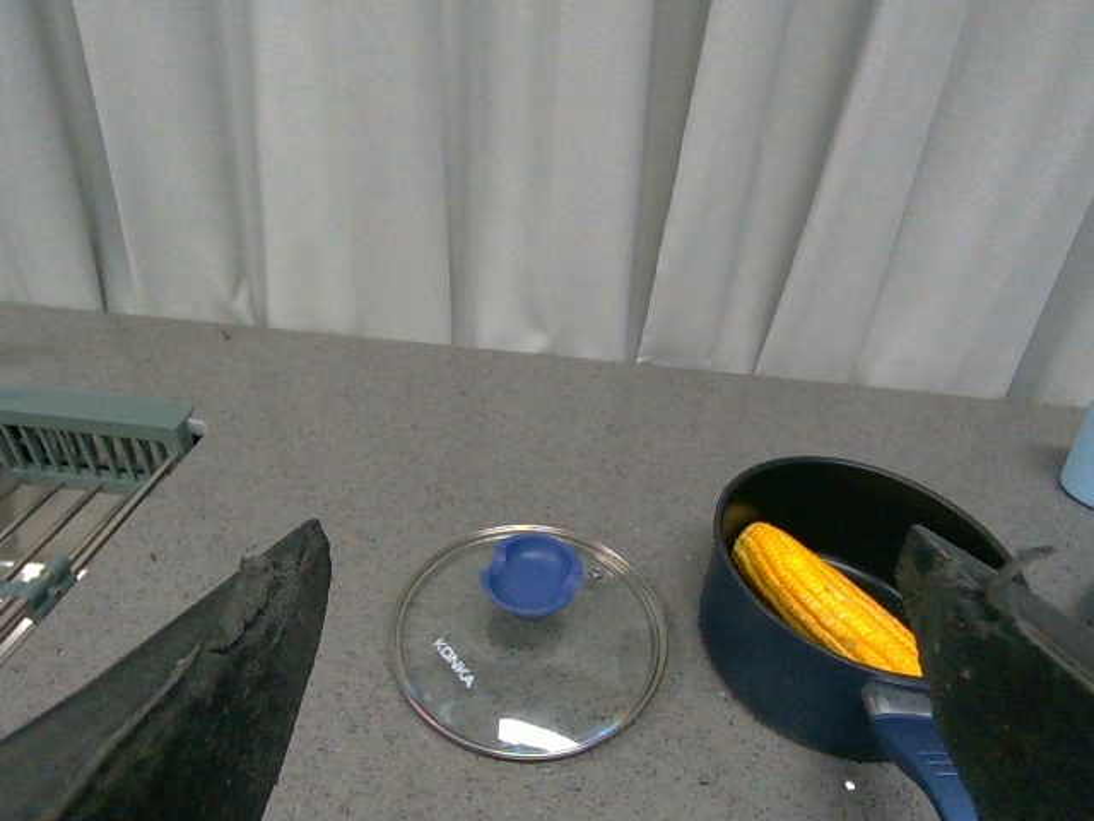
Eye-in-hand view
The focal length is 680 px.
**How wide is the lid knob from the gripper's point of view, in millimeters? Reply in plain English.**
A grasp on the lid knob requires a jaw opening of about 55mm.

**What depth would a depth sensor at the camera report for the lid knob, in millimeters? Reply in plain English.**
Looking through the camera, the lid knob is about 408mm away.

